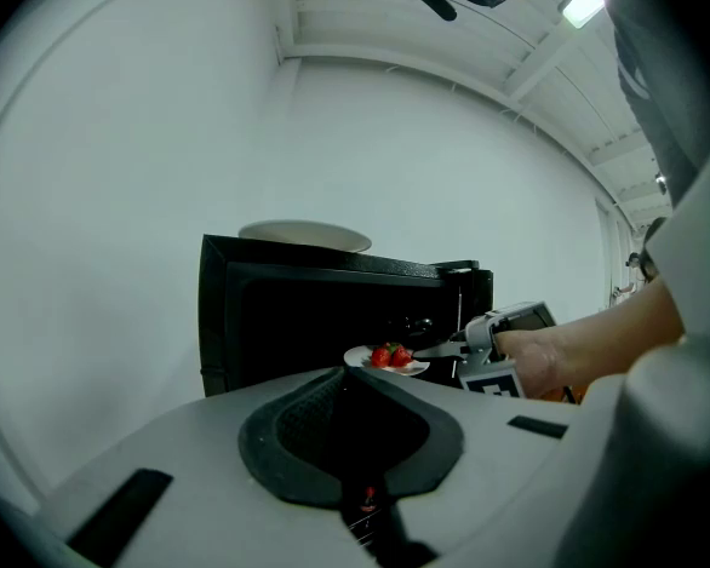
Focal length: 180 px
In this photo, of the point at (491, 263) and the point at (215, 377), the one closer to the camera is the point at (215, 377).
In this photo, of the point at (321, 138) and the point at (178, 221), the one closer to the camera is the point at (178, 221).
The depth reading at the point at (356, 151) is 904 millimeters.
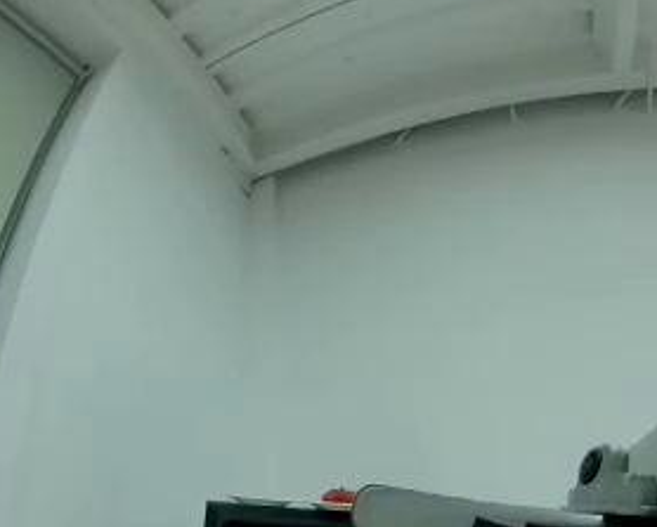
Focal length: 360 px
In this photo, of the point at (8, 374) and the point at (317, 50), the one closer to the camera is the point at (8, 374).
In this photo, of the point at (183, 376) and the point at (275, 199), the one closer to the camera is the point at (183, 376).
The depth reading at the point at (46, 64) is 1066 millimeters.
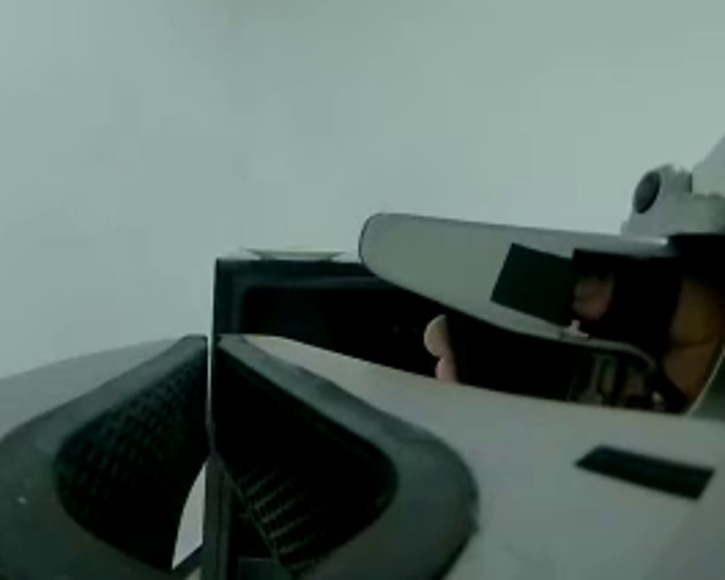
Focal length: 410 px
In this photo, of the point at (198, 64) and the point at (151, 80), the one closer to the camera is the point at (151, 80).
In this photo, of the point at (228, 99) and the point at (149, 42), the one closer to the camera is the point at (149, 42).
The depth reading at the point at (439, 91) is 1136 millimeters.
